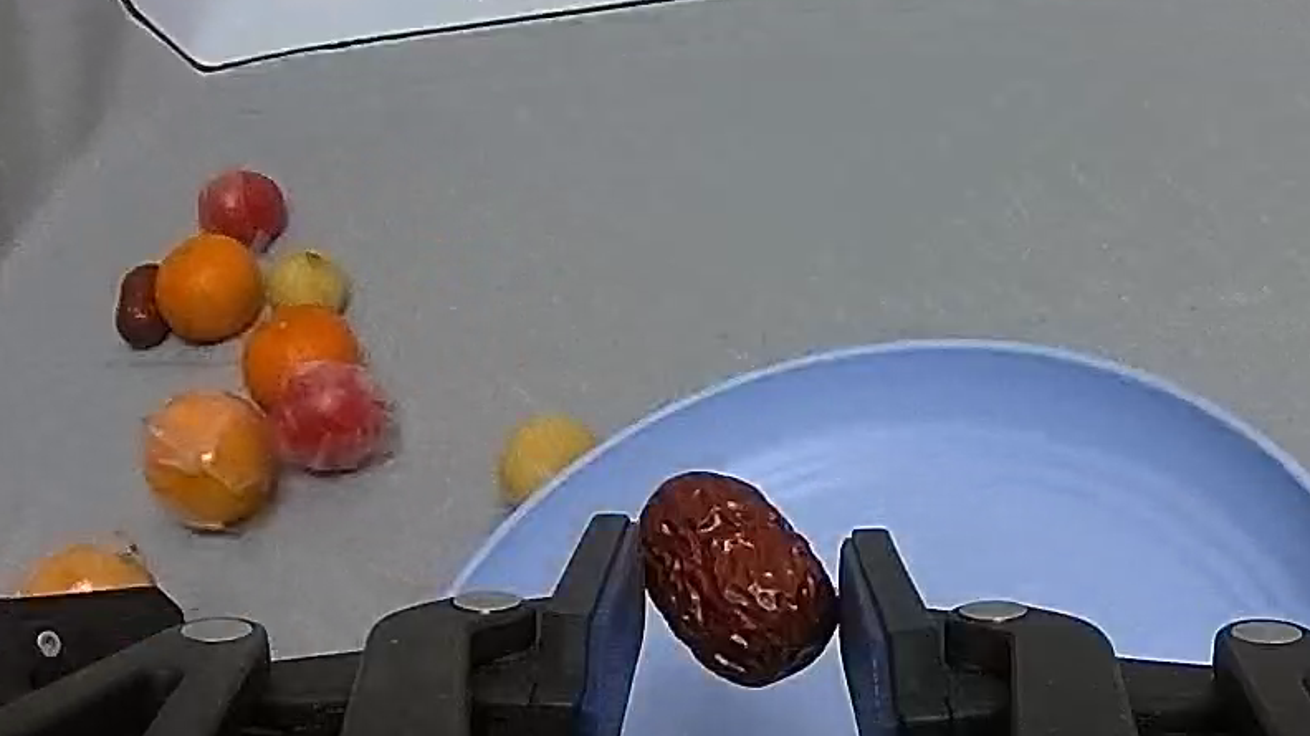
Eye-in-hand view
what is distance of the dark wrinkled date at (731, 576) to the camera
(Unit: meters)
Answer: 0.143
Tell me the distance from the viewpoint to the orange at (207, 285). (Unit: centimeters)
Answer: 39.0
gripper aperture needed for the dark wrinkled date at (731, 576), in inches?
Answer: 0.7
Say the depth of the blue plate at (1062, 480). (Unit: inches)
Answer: 10.5
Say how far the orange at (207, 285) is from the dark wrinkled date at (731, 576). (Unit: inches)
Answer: 12.0
